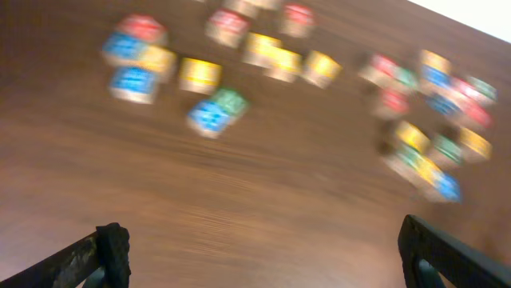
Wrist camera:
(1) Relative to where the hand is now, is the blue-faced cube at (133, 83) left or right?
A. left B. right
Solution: A. left
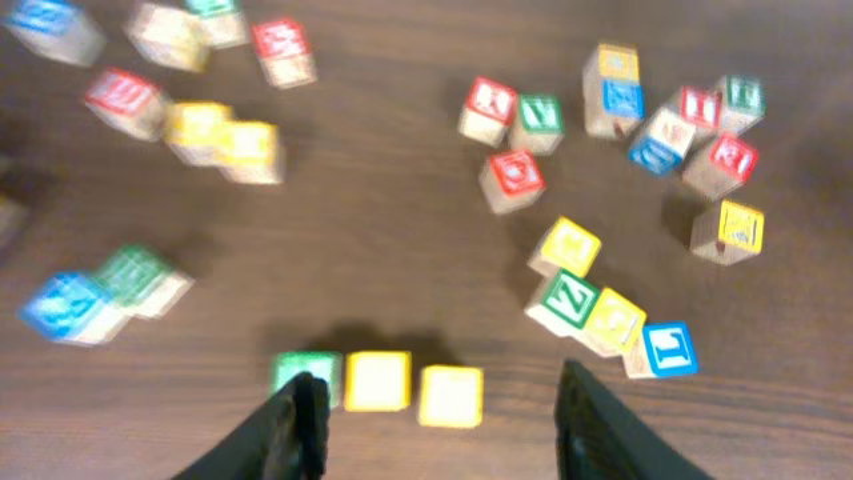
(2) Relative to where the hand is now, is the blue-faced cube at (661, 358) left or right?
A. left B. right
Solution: B. right
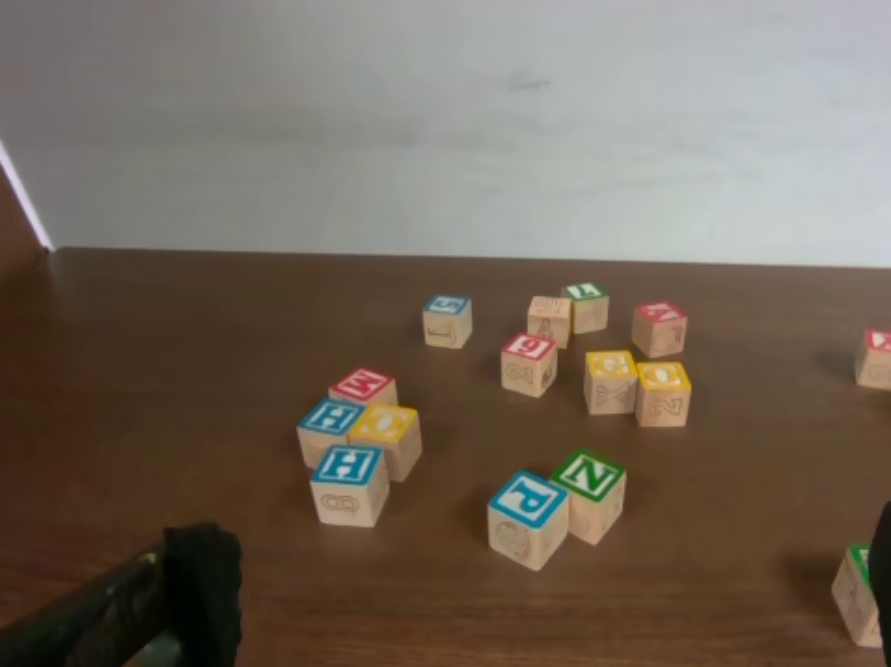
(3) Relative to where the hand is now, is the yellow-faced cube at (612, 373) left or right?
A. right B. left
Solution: A. right
